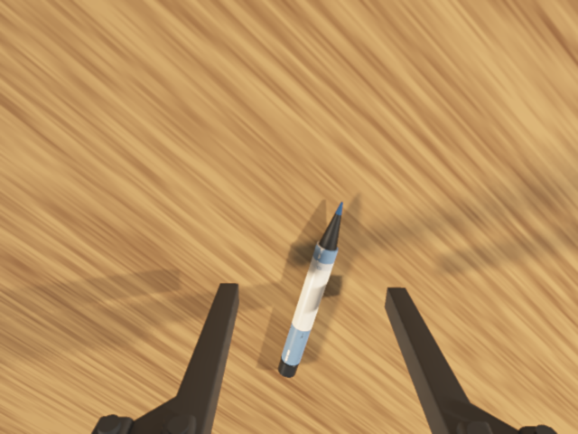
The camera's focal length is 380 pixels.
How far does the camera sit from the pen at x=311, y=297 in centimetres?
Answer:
15.3 cm.
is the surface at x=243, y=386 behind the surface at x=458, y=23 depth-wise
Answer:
Yes.
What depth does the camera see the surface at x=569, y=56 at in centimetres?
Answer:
12.4 cm.
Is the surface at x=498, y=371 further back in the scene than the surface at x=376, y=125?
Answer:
Yes.
